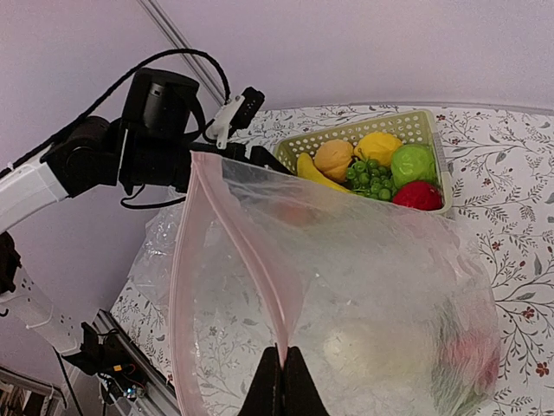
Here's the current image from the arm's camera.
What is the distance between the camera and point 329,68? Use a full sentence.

The camera is separated from point 329,68 by 24.5 in.

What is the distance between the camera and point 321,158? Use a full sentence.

The camera is separated from point 321,158 by 19.9 in.

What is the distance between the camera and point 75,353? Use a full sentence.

The camera is separated from point 75,353 by 15.9 in.

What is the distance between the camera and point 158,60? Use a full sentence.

The camera is separated from point 158,60 by 28.5 in.

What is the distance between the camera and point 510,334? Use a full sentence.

The camera is separated from point 510,334 by 10.3 in.

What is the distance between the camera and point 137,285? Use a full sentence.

The camera is separated from point 137,285 by 25.8 in.

